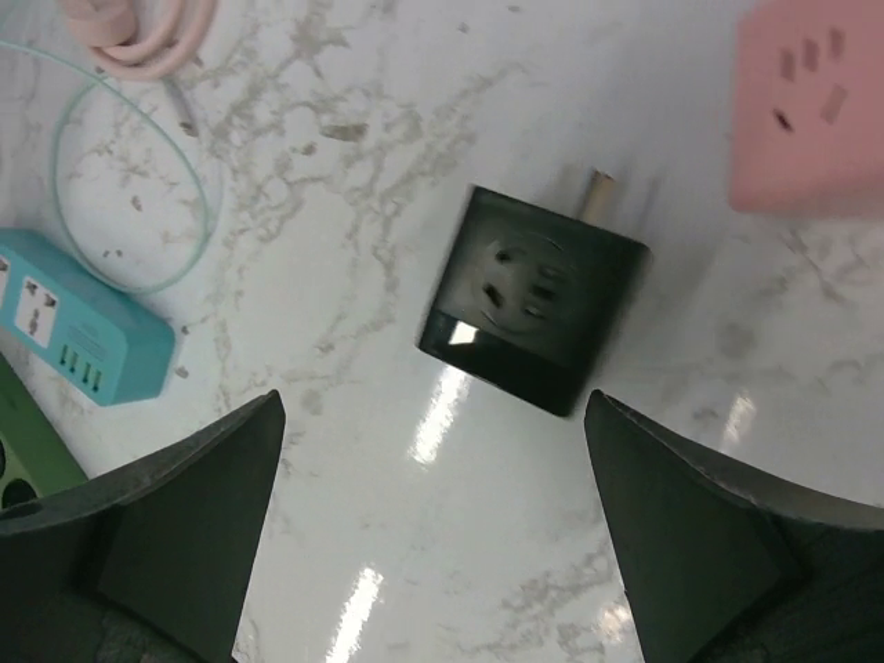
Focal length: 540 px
Prompt: xyz of the black cube socket relative to the camera, in centimetres, axes x right, y down, z forward.
Response: (3.0, -1.4, 16.7)

